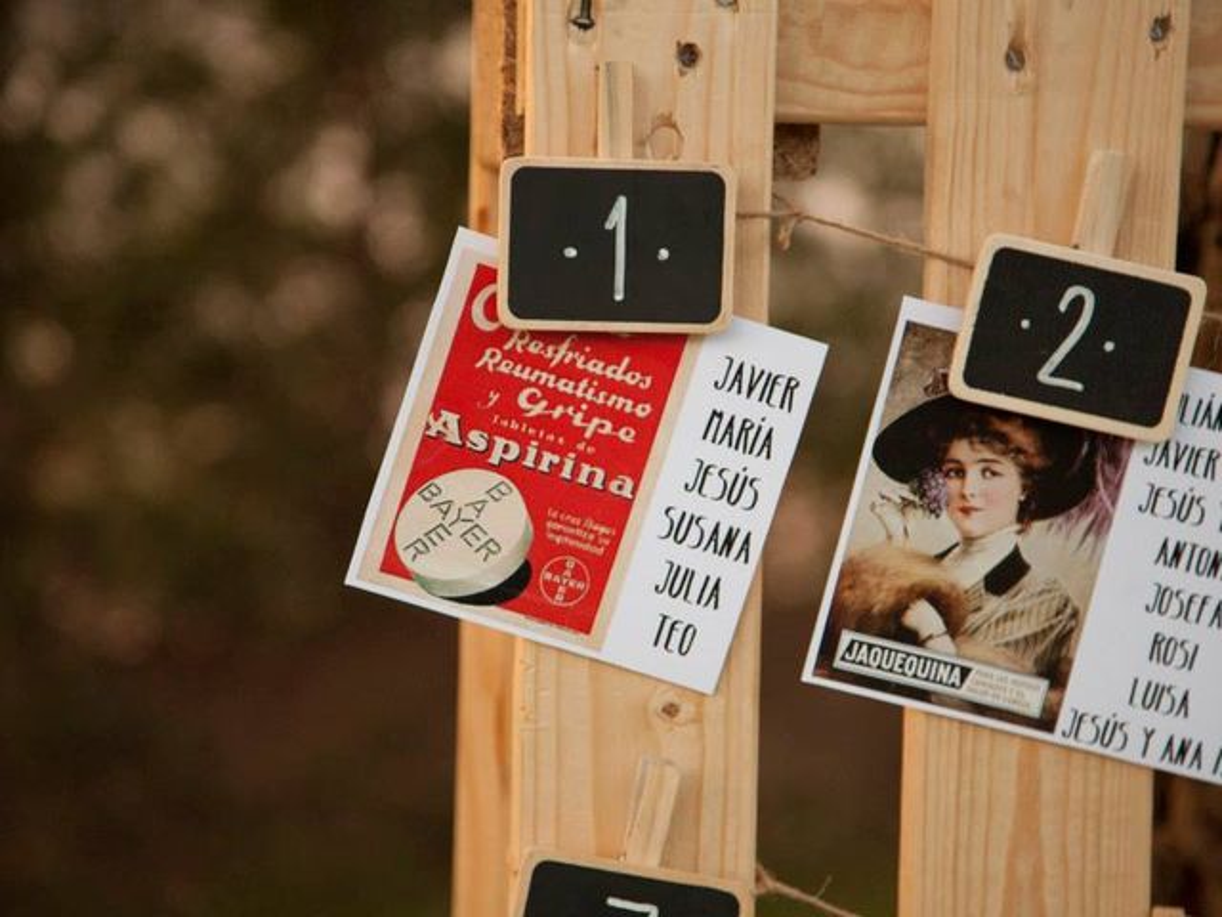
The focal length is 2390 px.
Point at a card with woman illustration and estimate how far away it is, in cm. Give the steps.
Position in the image: (965, 545)
Endpoints: (957, 312), (957, 713)
Size in the image = 713 - 312 = 401 px
Real size: about 12.1 cm
Depth = focal length * real size / size in the image = 2390 * 12.1 / 401 = 72.1 cm
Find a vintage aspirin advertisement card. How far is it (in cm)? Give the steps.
Position in the image: (585, 480)
Endpoints: (382, 469), (779, 488)
Size in the image = sqrt((779 - 382)^2 + (488 - 469)^2) = 397 px
Real size: about 11.9 cm
Depth = focal length * real size / size in the image = 2390 * 11.9 / 397 = 71.6 cm
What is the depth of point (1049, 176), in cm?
71.2
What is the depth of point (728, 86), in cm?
70.4
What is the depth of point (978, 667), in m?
0.72
